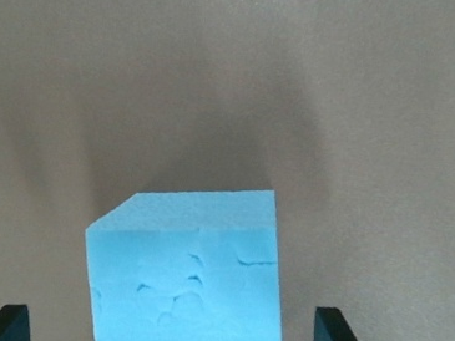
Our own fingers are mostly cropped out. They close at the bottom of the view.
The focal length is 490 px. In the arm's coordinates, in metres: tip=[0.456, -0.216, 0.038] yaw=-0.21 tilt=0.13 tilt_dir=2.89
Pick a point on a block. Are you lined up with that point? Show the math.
Block: pixel (188, 310)
Spot straight below the gripper: (171, 334)
Gap right in the picture ≈ 0.009 m
Gap up in the picture ≈ 0.015 m
Picture right, in the arm's axes = (cos(yaw), sin(yaw)) = (cos(-0.21), sin(-0.21)) = (0.978, -0.208)
Picture up, in the arm's axes = (-sin(yaw), cos(yaw)) = (0.208, 0.978)
Move = gap right × picture right + gap up × picture up = 0.009 × (0.978, -0.208) + 0.015 × (0.208, 0.978) = (0.012, 0.013) m
New position = tip + move = (0.456, -0.216) + (0.012, 0.013) = (0.468, -0.203) m
Length of the move = √(0.012² + 0.013²) = 0.018 m
Lined up (within 0.02 m)? 0.018 < 0.02, so yes
